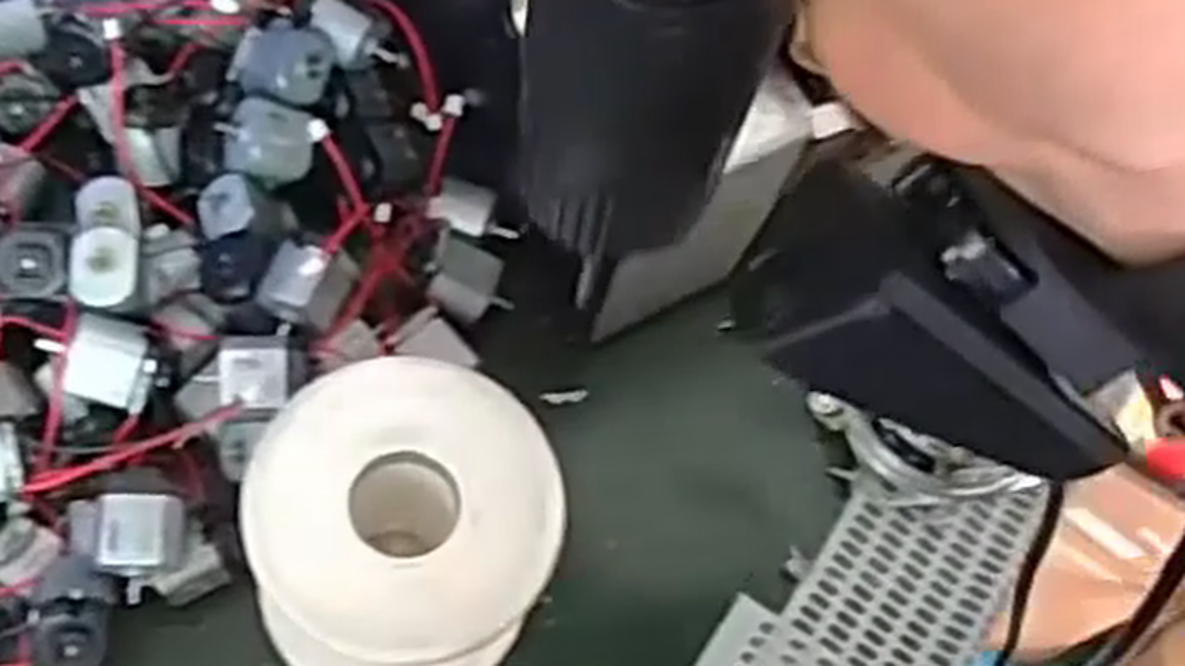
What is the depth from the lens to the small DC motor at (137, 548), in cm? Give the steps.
Opposite edges: (93, 548), (194, 548)
True span parallel to the image plane ≈ 2.3 cm
Apparent span = 194 - 93 = 101 px
Focal length ≈ 1370 px
Depth = focal length * true span / apparent span = 1370 * 2.3 / 101 = 31.2 cm
